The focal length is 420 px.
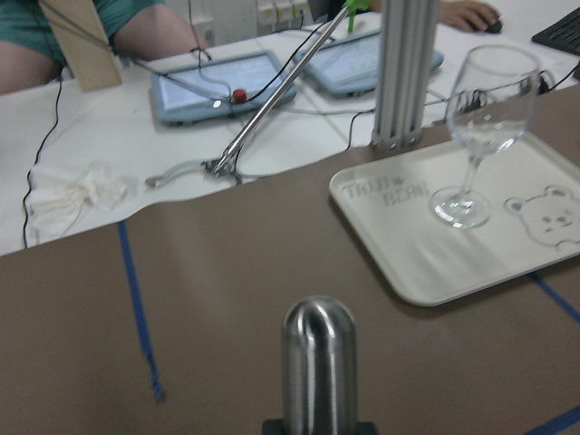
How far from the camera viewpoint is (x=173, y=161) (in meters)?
0.717

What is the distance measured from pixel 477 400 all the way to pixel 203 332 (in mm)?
276

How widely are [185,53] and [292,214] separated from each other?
0.619 meters

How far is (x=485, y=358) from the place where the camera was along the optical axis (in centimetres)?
41.4

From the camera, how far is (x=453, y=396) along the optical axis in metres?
0.387

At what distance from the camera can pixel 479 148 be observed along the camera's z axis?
0.449 metres

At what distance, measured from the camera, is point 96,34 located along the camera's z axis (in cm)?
84.0

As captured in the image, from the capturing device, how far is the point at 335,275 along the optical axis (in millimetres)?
505

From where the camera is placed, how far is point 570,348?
1.369 ft

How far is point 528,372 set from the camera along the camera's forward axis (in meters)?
0.402

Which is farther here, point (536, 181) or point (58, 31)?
point (58, 31)

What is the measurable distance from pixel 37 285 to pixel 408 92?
53.8 cm

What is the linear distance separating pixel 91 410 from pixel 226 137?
50.4 centimetres

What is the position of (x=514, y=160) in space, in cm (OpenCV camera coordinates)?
(34.6, -9.2, 65.2)

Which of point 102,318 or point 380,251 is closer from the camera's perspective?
point 102,318

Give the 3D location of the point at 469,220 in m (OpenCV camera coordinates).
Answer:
(0.239, 0.001, 0.562)

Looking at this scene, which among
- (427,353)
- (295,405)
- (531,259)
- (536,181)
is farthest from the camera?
(536,181)

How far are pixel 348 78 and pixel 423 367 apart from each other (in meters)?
0.613

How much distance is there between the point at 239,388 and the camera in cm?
40.3

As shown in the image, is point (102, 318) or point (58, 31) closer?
point (102, 318)

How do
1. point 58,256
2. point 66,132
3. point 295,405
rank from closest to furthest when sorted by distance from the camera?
point 295,405 → point 58,256 → point 66,132

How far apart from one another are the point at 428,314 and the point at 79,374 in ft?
1.198

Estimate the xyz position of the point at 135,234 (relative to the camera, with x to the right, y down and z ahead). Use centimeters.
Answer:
(-21.2, 2.0, 57.7)
